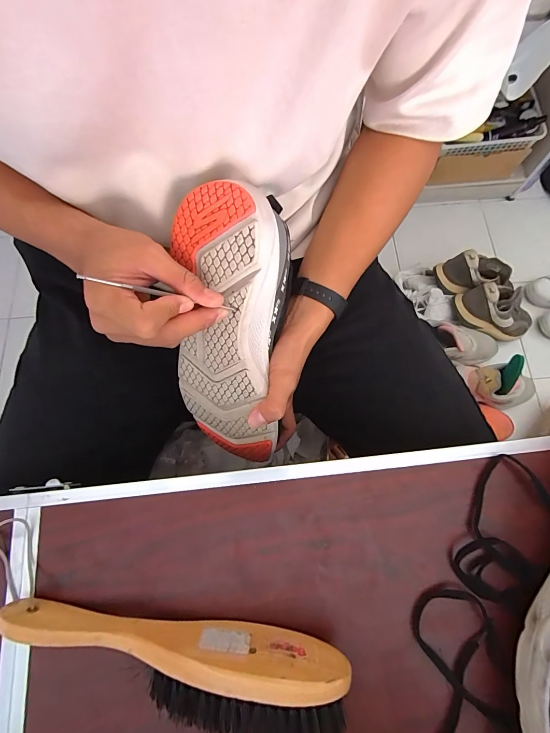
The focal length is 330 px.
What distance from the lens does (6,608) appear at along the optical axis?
23.1 centimetres

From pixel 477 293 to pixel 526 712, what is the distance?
2.696 ft

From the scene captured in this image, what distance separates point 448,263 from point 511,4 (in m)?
0.684

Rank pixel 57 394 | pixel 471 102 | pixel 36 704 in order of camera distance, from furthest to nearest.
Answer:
pixel 57 394
pixel 471 102
pixel 36 704

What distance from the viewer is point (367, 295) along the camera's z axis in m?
0.374

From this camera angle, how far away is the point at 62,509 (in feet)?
0.878

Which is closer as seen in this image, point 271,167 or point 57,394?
point 271,167

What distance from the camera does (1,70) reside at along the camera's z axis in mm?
193

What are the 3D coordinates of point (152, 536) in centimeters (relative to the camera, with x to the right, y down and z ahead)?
(-9.6, 13.4, 26.0)

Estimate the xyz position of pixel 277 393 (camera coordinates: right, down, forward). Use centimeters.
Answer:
(0.2, 2.5, 30.4)

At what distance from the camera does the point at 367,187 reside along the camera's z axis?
1.057 ft

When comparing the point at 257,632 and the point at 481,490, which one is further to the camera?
the point at 481,490

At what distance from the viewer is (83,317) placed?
1.149ft

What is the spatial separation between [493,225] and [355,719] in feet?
4.037

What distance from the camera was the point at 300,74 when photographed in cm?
22.2

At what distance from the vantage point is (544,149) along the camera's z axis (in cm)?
91.3

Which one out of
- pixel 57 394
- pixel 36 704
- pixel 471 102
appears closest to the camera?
pixel 36 704

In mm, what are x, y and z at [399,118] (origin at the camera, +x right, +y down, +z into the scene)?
(107, -214, 290)

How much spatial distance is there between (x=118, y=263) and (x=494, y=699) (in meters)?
0.405

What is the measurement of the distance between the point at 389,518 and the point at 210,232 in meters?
0.273

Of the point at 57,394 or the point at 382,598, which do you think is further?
the point at 57,394

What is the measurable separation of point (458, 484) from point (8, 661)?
1.198 feet

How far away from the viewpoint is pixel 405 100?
0.276 meters
